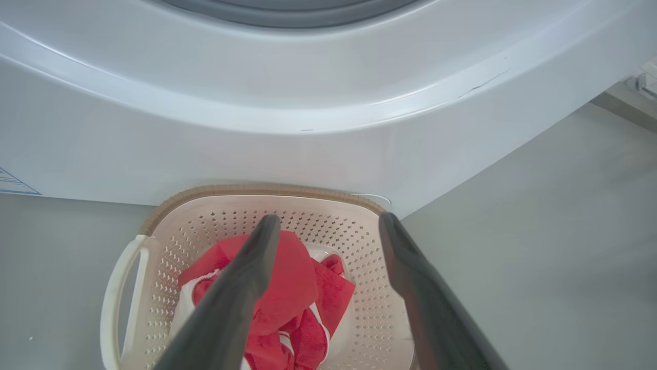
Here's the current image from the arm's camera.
**Question:** In terms of distance from the camera, by what margin does the surface at (249, 97) exceed the surface at (252, 32)?
A: 17.4 centimetres
B: 7.1 centimetres
C: 4.5 centimetres
D: 11.1 centimetres
**Answer:** C

**Question:** Okay, the surface at (95, 146) versus the surface at (77, 55): which one's closer to the camera?
A: the surface at (77, 55)
B: the surface at (95, 146)
**Answer:** A

**Question:** What's the depth of the surface at (196, 128) in this frame?
A: 22.3 centimetres
B: 12.7 centimetres
**Answer:** A

**Question:** The surface at (206, 75) is how far from the surface at (77, 55)?
A: 8.9 centimetres
B: 18.2 centimetres
C: 2.1 centimetres
D: 4.4 centimetres
**Answer:** A

**Question:** Could you estimate how far the surface at (75, 20) is from the camera?
A: 7.3 centimetres
B: 3.6 centimetres
C: 30.5 centimetres
D: 14.9 centimetres
**Answer:** D

**Question:** What is the depth value of the surface at (206, 75)?
A: 33.6 centimetres
B: 11.8 centimetres
C: 19.9 centimetres
**Answer:** C

**Question:** Distance from the surface at (252, 32) to the surface at (95, 146)?
A: 19.6 centimetres
B: 42.4 centimetres
C: 91.7 centimetres
D: 198.2 centimetres
**Answer:** A

